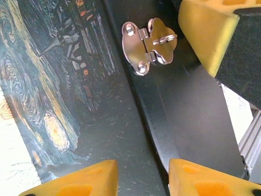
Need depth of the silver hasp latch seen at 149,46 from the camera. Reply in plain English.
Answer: By my estimate, the silver hasp latch seen at 149,46 is 94 millimeters from the camera.
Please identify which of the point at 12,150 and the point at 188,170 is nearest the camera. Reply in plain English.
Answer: Weighing the point at 12,150 against the point at 188,170 for camera distance, the nearer is the point at 188,170.
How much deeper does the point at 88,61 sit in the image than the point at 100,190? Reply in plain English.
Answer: Behind the point at 100,190, at a greater camera distance, sits the point at 88,61, by 35 millimeters.
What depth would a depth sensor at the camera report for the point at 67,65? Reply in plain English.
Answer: Measured from the camera, the point at 67,65 is 117 millimeters away.
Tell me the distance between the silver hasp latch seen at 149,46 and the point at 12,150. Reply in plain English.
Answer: The straight-line distance between the silver hasp latch seen at 149,46 and the point at 12,150 is 191 millimeters.
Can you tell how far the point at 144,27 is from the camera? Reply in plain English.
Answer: Seen from the camera, the point at 144,27 lies at a depth of 96 millimeters.
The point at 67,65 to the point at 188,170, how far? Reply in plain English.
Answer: distance from the point at 67,65 to the point at 188,170 is roughly 81 millimeters
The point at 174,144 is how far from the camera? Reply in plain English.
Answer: The point at 174,144 has a depth from the camera of 102 millimeters.
